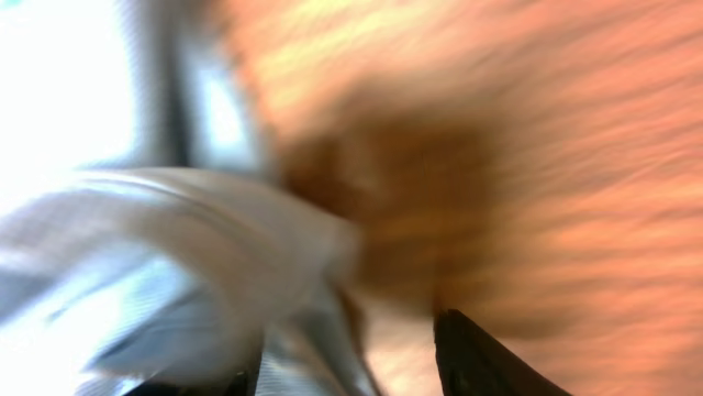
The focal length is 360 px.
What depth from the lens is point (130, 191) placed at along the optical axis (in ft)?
0.295

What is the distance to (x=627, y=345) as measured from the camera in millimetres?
95

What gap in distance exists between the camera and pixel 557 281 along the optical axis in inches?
3.67

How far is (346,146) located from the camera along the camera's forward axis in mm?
92

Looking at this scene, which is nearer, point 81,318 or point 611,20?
point 611,20

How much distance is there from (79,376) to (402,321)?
0.095 metres

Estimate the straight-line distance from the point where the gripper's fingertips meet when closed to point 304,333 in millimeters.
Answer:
13

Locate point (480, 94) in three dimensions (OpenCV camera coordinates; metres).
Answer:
(0.032, -0.025, 0.086)

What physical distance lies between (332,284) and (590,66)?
0.082 metres

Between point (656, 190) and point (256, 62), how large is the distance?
0.338 ft

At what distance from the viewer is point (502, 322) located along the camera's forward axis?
9.8 cm

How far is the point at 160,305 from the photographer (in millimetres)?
95

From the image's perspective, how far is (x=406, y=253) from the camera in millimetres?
95

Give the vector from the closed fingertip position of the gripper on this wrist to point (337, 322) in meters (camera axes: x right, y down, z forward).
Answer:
(-0.003, 0.000, 0.004)

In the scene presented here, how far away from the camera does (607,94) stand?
3.24 inches

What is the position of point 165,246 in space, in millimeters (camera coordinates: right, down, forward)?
(-46, 13, 90)

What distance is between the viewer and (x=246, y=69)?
3.54 inches

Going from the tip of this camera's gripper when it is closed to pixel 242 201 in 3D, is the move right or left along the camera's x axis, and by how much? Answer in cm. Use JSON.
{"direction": "left", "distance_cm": 2.7}

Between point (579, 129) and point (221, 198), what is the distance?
89 millimetres

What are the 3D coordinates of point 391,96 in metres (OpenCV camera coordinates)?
(0.011, -0.025, 0.088)

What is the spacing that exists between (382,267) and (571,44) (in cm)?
7.0

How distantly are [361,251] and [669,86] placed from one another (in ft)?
0.267

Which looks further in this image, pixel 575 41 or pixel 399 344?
pixel 399 344
